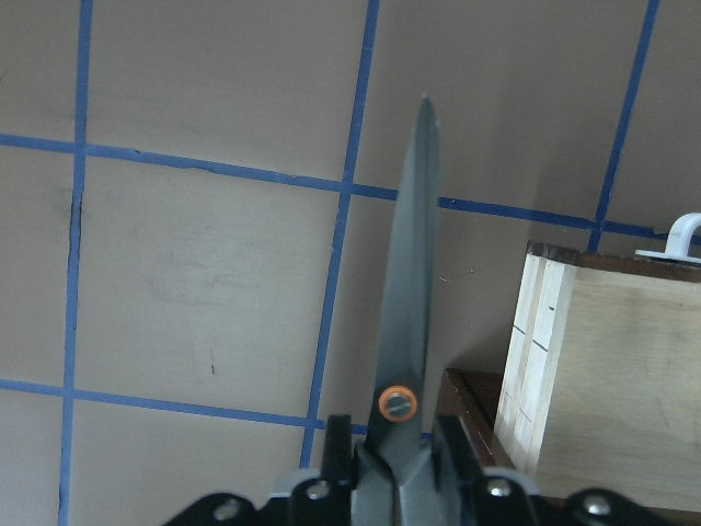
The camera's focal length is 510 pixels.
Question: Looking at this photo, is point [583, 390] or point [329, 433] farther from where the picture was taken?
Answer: Point [583, 390].

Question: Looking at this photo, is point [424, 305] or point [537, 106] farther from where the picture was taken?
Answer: Point [537, 106].

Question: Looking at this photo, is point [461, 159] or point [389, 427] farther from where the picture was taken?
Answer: Point [461, 159].

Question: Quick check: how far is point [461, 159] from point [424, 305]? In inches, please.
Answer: 13.8 inches.

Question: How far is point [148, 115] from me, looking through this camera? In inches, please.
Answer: 17.8 inches.

